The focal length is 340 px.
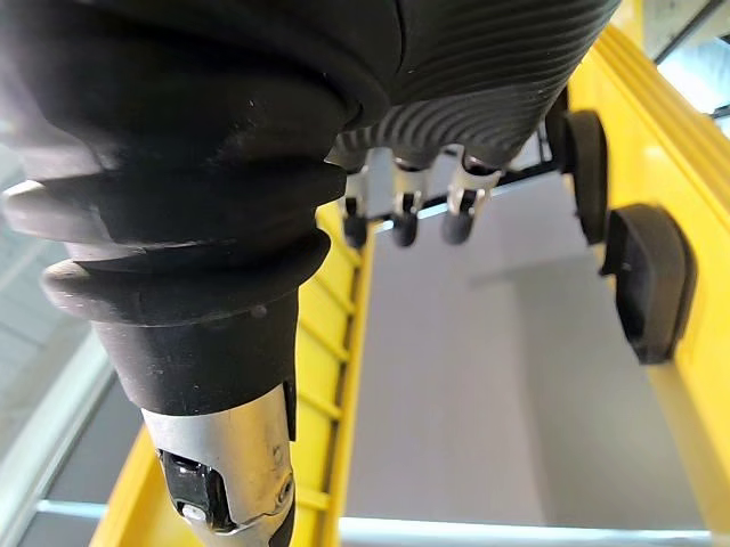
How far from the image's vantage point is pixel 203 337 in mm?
80

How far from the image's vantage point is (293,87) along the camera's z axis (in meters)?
0.06

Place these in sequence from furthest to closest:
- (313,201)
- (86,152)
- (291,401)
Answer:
(291,401), (313,201), (86,152)

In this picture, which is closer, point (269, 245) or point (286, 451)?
point (269, 245)

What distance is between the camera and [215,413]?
8.9cm

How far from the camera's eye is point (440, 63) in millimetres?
74

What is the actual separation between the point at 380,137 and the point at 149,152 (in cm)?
7.0

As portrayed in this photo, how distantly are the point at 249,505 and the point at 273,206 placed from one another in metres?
0.09

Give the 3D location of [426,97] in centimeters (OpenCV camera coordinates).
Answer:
(1.7, -4.6, 8.4)

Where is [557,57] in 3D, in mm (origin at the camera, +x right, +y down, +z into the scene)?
(46, -52, 78)

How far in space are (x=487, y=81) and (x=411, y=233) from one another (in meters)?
0.12

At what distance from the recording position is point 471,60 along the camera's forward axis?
76 mm

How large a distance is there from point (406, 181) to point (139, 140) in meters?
0.14

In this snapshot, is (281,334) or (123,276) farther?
(281,334)

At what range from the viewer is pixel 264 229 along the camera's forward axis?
0.218ft

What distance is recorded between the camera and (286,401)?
0.337ft

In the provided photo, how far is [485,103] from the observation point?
9.2 cm

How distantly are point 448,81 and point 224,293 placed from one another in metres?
0.07

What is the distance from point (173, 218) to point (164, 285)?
15 mm

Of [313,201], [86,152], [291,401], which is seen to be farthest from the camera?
[291,401]

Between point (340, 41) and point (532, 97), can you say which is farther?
point (532, 97)

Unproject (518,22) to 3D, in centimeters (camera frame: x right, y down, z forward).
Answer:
(3.2, -5.3, 6.8)

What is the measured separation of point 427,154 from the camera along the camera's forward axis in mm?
134
